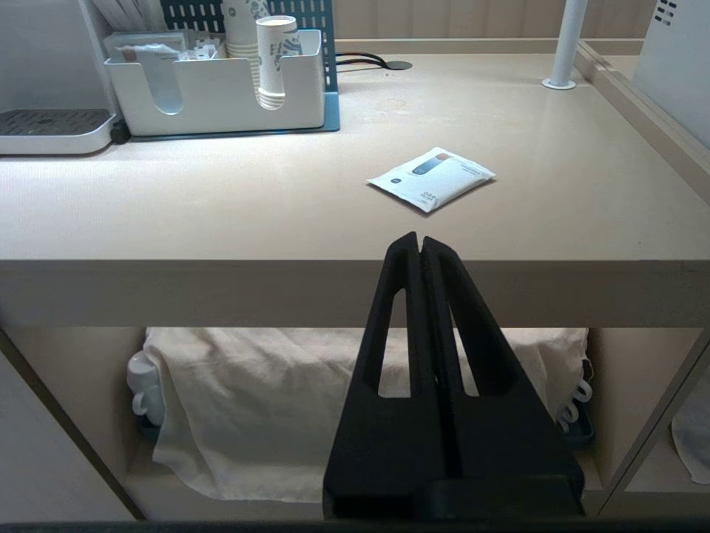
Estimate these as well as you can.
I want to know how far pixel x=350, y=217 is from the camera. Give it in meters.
0.512 m
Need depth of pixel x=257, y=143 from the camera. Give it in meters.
0.667 m
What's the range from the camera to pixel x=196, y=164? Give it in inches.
24.5 in
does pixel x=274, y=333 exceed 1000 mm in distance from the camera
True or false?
False
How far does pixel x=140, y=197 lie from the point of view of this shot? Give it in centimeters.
56.3 cm
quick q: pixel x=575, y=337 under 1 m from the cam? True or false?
True
